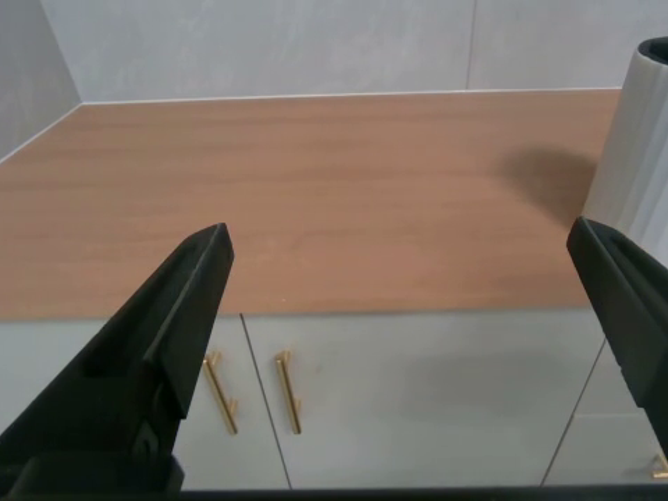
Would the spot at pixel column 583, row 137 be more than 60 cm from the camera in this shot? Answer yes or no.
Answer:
Yes
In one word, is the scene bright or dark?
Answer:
Bright
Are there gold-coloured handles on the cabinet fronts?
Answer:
Yes, there are.
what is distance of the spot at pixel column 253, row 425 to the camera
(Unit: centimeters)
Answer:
60.7
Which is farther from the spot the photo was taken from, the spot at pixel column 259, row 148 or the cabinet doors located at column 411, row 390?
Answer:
spot at pixel column 259, row 148
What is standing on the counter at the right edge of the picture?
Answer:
It is a white, ribbed cylinder with a dark opening at the top.
